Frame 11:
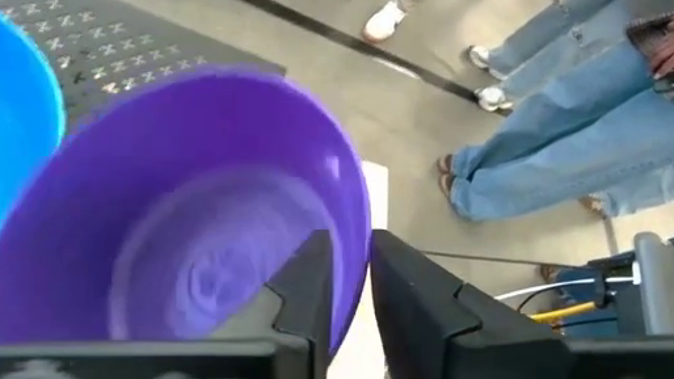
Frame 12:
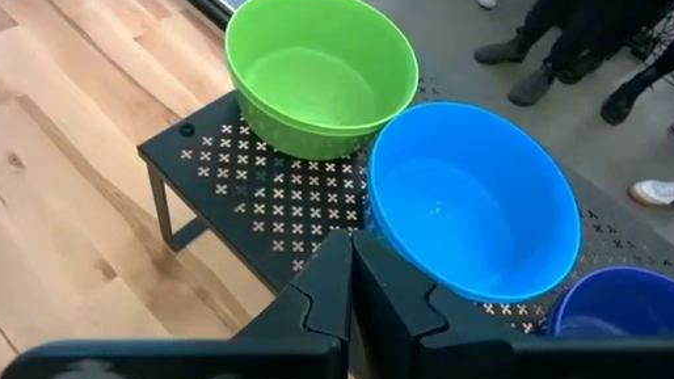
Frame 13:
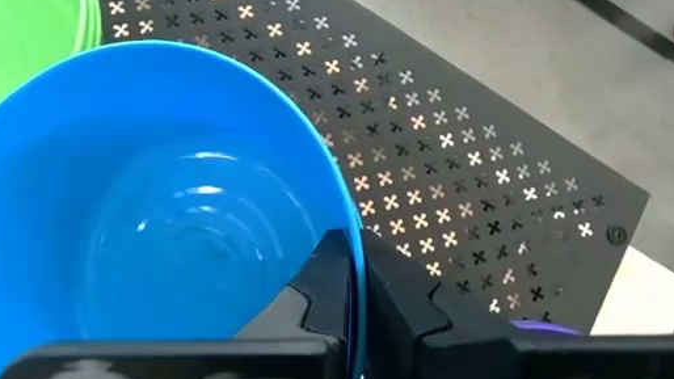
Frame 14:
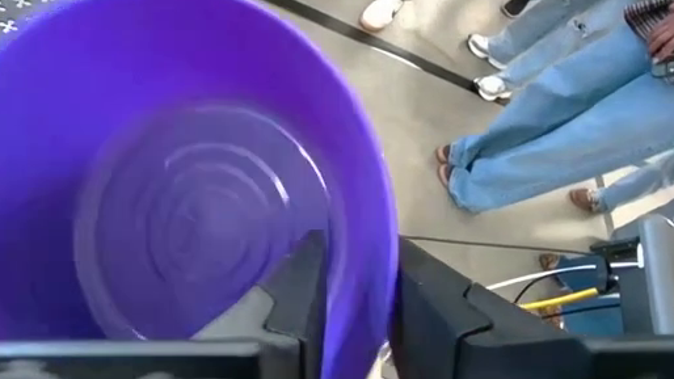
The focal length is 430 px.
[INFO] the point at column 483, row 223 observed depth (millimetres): 1776
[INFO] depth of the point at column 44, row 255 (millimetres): 124
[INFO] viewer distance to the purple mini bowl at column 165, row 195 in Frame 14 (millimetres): 136
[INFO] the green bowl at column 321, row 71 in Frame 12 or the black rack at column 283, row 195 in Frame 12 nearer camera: black rack
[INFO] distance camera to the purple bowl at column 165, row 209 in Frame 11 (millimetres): 146
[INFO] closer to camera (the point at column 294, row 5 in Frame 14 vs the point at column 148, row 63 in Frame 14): point at column 148, row 63 in Frame 14
